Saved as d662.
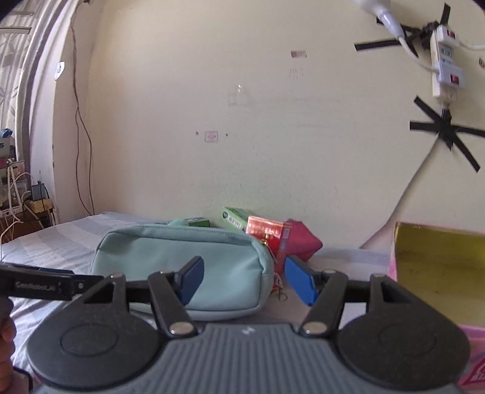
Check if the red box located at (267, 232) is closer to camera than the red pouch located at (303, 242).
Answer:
Yes
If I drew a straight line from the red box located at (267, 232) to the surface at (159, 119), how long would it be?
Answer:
43.5 cm
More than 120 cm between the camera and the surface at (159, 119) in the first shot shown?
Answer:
No
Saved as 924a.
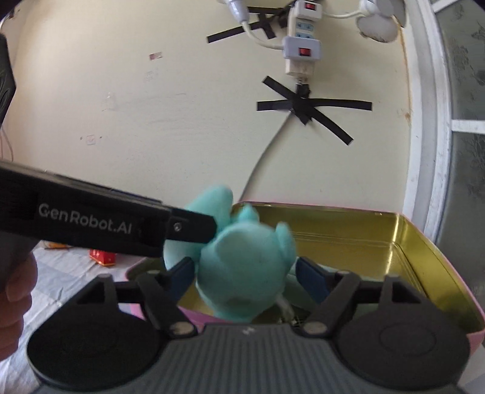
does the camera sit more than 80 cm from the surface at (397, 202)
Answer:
No
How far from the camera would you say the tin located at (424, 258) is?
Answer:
22.2 cm
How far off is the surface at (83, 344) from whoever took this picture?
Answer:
3.9 cm
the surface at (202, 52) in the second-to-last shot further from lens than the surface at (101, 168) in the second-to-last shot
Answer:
No
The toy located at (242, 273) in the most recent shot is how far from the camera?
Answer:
11.5 cm
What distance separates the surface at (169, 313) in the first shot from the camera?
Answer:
6.3 cm
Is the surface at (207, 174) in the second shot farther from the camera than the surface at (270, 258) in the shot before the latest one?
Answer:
Yes
